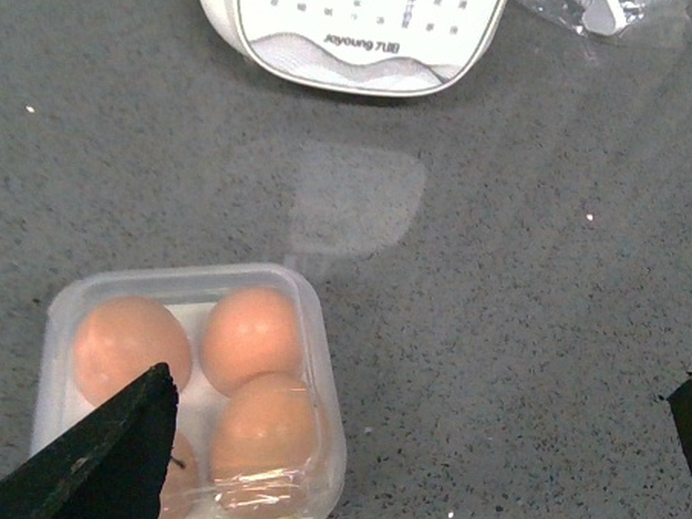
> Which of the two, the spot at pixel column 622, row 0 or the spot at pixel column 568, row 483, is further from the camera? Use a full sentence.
Of the spot at pixel column 622, row 0 and the spot at pixel column 568, row 483, the one with the larger depth is the spot at pixel column 622, row 0.
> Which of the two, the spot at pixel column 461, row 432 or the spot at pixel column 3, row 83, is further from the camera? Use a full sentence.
Of the spot at pixel column 461, row 432 and the spot at pixel column 3, row 83, the one with the larger depth is the spot at pixel column 3, row 83.
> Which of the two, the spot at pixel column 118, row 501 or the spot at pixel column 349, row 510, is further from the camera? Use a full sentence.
Of the spot at pixel column 118, row 501 and the spot at pixel column 349, row 510, the one with the larger depth is the spot at pixel column 349, row 510.
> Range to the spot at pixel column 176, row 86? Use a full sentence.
From the lens, the spot at pixel column 176, row 86 is about 0.398 meters away.
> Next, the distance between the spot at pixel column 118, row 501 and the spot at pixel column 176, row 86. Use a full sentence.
The Euclidean distance from the spot at pixel column 118, row 501 to the spot at pixel column 176, row 86 measures 0.357 meters.
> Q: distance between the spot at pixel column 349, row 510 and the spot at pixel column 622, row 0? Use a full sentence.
The straight-line distance between the spot at pixel column 349, row 510 and the spot at pixel column 622, row 0 is 0.504 meters.
